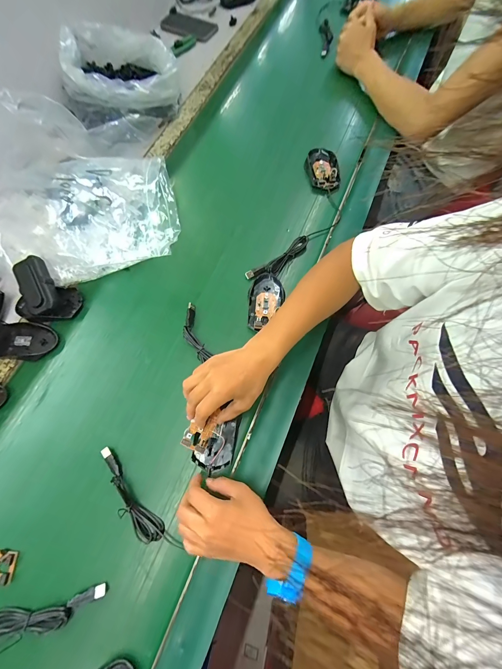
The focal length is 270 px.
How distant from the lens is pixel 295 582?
11.91 inches

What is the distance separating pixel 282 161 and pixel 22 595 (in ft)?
4.286

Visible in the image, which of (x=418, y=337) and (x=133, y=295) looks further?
(x=133, y=295)

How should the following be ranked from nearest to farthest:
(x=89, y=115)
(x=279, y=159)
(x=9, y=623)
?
(x=9, y=623) < (x=89, y=115) < (x=279, y=159)

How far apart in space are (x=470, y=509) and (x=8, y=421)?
0.610m

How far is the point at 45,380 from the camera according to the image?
1.513 feet

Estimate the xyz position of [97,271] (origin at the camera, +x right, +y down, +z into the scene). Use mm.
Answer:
(-285, -117, 510)

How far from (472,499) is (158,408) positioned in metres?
0.401

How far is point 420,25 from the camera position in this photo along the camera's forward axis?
764 mm

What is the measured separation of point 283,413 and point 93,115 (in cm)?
73.8

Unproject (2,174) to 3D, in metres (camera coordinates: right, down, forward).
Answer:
(-0.508, -0.327, 0.560)

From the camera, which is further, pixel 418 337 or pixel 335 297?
pixel 335 297

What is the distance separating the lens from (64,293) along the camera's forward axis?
495 mm

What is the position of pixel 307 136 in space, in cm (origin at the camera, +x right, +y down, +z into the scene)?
(18.8, -65.5, 90.4)

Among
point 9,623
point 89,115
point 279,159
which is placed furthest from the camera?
point 279,159

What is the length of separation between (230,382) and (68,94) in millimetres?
746

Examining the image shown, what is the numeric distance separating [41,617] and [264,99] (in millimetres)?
1314

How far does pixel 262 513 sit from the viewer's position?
33.6cm

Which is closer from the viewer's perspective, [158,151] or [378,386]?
[378,386]

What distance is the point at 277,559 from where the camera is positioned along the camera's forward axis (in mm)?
309

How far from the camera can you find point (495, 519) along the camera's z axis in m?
0.225

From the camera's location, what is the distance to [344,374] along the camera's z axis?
0.546 meters

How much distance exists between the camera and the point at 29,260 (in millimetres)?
481
